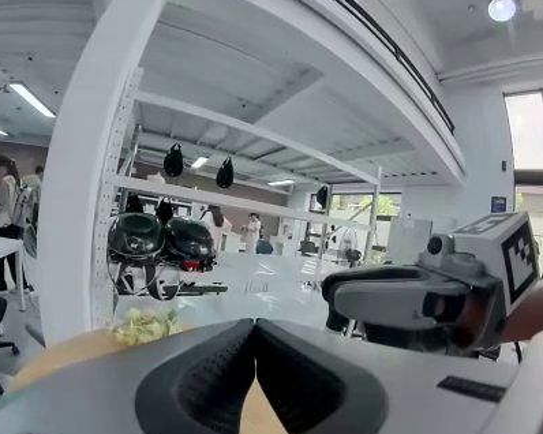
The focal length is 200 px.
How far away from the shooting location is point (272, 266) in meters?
1.470

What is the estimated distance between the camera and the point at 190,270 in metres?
0.977

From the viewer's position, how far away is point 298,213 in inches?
53.57

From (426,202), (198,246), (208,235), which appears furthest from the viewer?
(426,202)

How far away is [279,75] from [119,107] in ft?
5.724

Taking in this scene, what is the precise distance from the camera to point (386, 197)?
5073 mm

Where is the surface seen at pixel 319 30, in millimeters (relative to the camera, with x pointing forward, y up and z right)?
(1178, 1338, 381)

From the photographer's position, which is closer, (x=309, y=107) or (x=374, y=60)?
(x=374, y=60)

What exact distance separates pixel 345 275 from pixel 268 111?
8.660 ft

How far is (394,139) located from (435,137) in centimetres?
64.0

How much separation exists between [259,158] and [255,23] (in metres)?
1.022

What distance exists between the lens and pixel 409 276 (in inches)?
7.06

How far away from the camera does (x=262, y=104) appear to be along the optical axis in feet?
8.344

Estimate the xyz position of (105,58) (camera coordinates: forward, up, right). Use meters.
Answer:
(0.583, 0.693, -0.694)

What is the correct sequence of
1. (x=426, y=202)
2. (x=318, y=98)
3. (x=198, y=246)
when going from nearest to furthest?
(x=198, y=246) → (x=318, y=98) → (x=426, y=202)

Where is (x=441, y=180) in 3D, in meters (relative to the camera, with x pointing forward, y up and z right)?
(3.707, 0.742, 3.581)

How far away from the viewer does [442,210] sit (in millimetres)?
3709

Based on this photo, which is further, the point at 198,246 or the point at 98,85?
the point at 198,246

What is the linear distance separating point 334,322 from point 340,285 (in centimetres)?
3.8

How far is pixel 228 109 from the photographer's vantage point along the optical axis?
2.750 meters

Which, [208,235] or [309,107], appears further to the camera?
[309,107]

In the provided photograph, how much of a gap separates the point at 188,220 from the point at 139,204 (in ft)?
1.550

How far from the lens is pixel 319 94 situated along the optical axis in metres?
2.195
